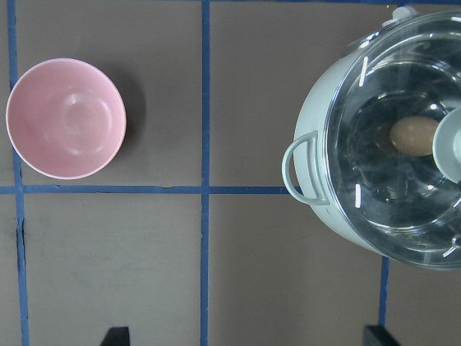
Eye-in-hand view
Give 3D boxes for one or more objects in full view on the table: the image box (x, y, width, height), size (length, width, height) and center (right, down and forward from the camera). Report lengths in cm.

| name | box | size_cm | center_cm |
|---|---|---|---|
| pink bowl | [6, 58, 120, 121] | [13.2, 12.9, 5.2] | [-19.1, -6.3, 45.7] |

